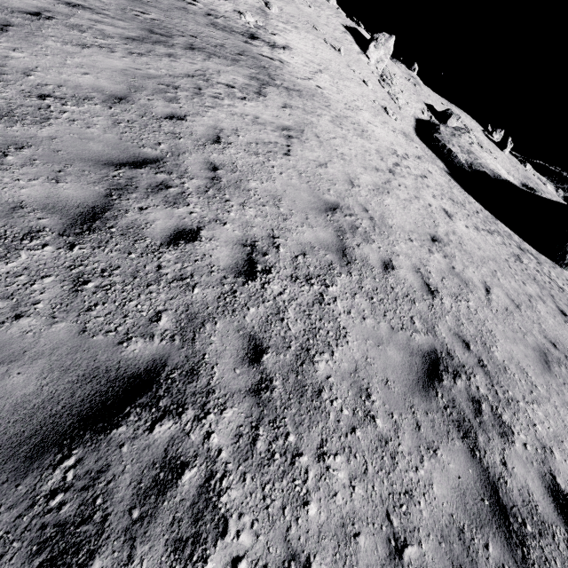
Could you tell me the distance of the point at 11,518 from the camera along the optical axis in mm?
1703

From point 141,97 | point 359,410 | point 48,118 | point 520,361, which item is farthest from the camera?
point 141,97

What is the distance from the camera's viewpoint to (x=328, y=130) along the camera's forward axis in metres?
11.5

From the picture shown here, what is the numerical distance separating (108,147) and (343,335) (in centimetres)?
499

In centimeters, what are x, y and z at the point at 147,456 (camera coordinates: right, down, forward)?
(-103, 131, 215)

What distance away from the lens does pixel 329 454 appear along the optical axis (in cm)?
269

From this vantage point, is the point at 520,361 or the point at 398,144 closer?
the point at 520,361

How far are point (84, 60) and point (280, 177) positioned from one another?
5.24m

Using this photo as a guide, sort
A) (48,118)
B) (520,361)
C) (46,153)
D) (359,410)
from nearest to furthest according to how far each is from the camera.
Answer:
1. (359,410)
2. (46,153)
3. (48,118)
4. (520,361)

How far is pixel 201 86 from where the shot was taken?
8250 millimetres

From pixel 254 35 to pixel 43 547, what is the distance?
23813mm

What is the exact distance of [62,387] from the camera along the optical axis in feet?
7.50

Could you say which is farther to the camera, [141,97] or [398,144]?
[398,144]

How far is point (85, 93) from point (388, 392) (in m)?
7.74

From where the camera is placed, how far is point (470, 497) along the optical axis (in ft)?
9.75

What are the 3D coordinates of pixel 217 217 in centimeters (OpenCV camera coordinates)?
(-108, -108, 465)

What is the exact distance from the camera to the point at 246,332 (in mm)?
3336

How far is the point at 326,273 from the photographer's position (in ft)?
15.9

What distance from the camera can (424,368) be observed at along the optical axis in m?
4.18

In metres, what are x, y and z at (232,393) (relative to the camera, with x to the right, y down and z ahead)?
(-0.49, 1.06, 2.75)

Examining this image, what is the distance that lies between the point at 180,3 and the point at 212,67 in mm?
9123

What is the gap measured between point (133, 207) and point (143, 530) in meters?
3.73

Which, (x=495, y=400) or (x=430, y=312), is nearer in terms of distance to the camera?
(x=495, y=400)
